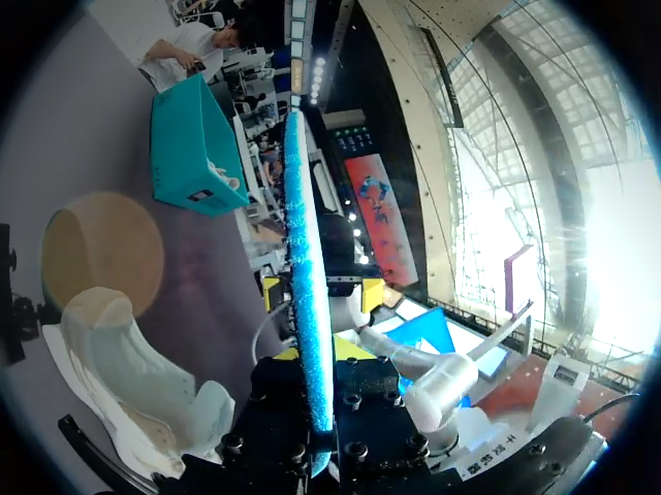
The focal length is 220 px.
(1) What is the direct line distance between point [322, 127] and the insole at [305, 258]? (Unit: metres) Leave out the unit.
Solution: 7.34
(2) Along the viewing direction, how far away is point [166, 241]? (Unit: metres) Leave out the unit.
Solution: 0.36
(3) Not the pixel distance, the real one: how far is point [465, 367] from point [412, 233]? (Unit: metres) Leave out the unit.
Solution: 6.65
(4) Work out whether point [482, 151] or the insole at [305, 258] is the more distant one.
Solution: point [482, 151]
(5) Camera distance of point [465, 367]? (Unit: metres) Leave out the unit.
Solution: 0.37
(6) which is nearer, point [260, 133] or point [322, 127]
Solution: point [260, 133]
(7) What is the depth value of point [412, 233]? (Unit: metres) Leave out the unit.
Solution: 6.53
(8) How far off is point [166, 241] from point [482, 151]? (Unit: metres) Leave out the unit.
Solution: 6.45
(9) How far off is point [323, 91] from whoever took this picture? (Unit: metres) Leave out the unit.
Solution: 5.61
